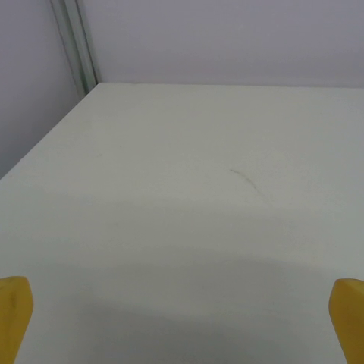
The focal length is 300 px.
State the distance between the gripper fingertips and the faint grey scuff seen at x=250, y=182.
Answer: It's 0.187 m.
